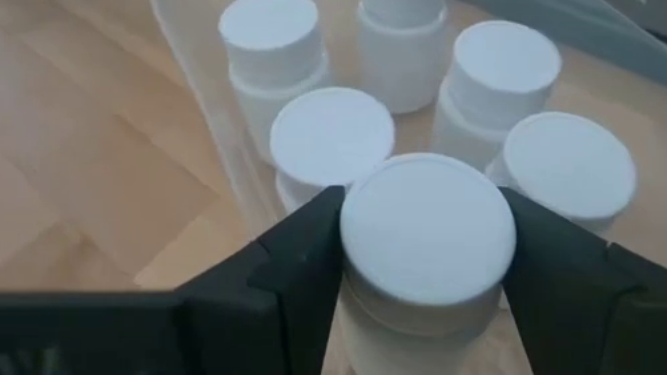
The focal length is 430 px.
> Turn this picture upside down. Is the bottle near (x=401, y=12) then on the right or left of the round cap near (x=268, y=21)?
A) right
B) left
B
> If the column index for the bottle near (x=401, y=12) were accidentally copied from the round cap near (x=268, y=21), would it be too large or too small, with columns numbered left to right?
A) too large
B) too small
B
